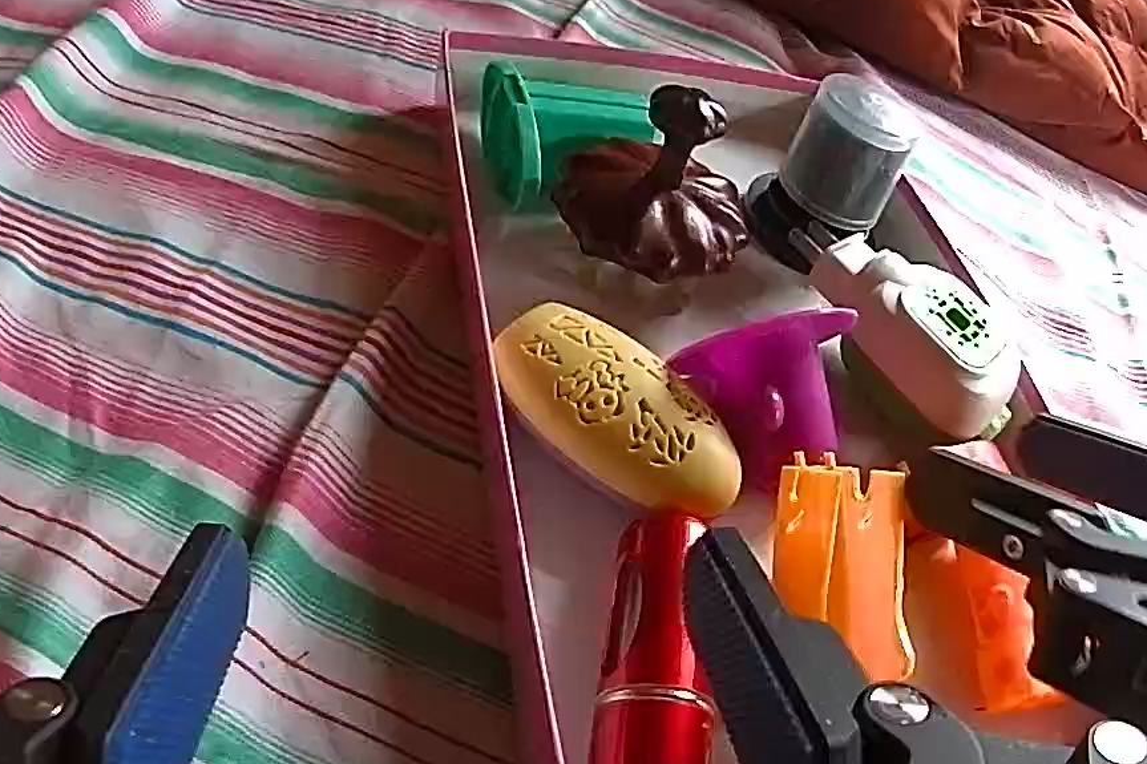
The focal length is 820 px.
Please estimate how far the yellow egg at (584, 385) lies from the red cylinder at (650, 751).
That's roughly 3.6 inches.
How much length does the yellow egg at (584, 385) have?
close to 2.9 inches
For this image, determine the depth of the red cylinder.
Around 5.7 inches.
